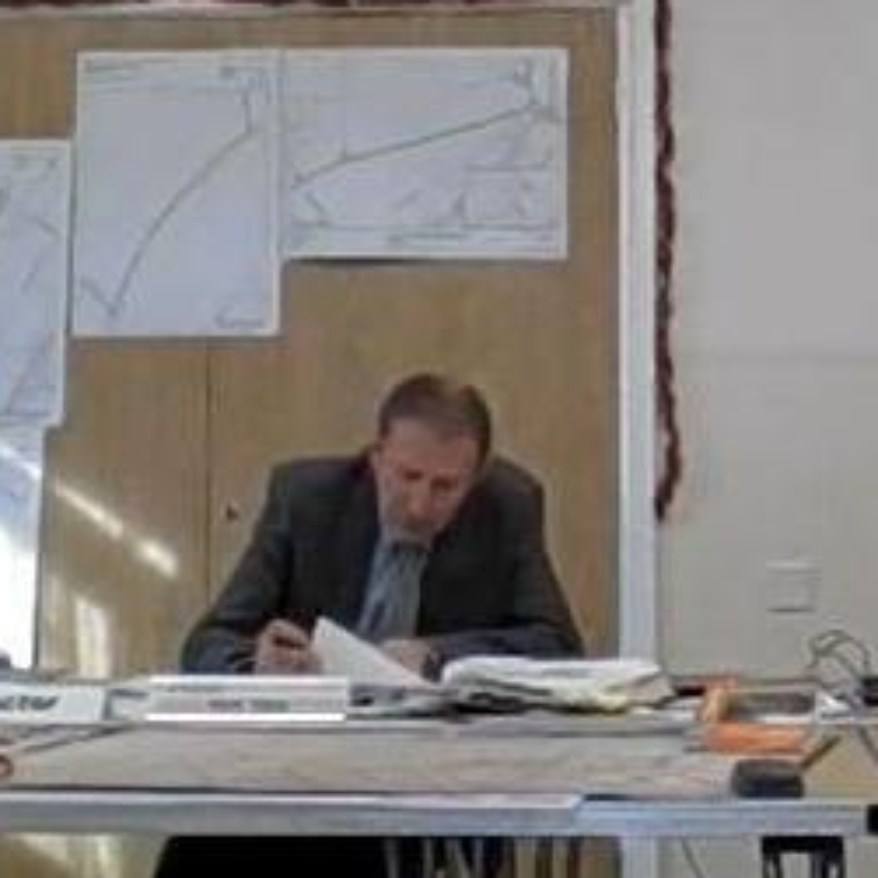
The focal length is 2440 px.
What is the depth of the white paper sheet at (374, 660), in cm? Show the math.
Opposite edges: (316, 621), (429, 683)
True size ≈ 16.0 cm
Size in pixels = √((429 - 316)² + (683 - 621)²) = 129 px
Depth = focal length × true size / size in pixels = 2440 × 16.0 / 129 = 302.6 cm
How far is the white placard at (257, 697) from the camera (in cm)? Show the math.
Opposite edges: (142, 699), (352, 699)
True size ≈ 24.7 cm
Size in pixels = 352 - 142 = 210 px
Depth = focal length × true size / size in pixels = 2440 × 24.7 / 210 = 287.0 cm
